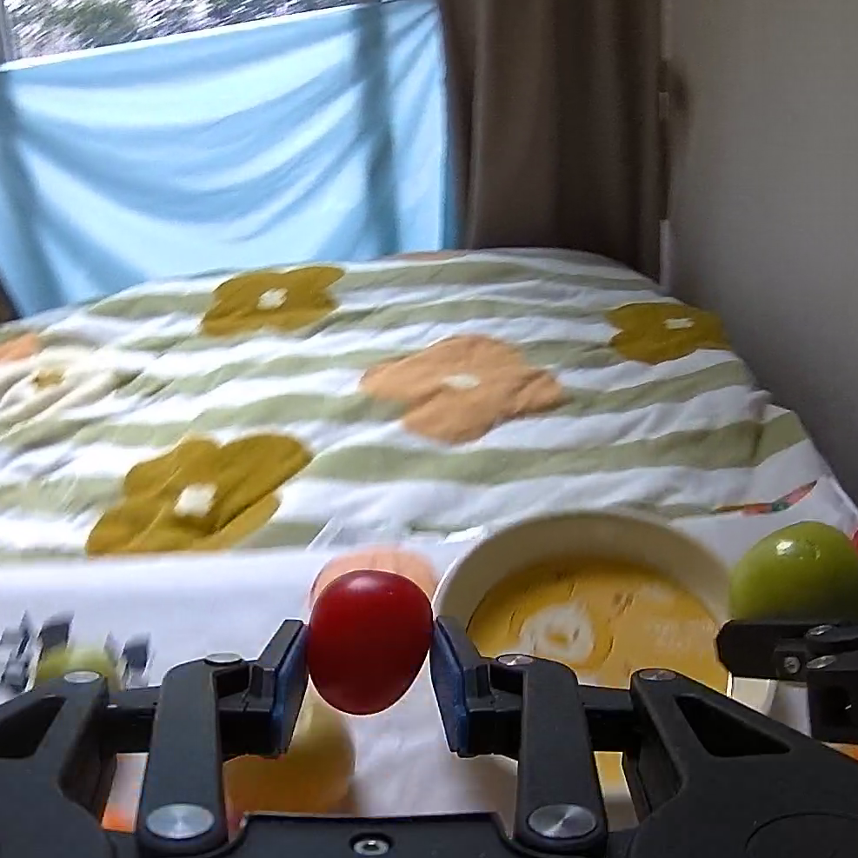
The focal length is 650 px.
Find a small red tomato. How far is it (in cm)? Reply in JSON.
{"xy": [370, 624], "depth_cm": 13.5}
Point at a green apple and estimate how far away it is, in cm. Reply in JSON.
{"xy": [805, 569], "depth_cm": 16.6}
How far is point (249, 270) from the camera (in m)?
1.272
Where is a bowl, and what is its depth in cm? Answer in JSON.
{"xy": [621, 535], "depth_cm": 39.1}
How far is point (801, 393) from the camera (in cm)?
94.9
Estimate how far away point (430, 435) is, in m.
0.825
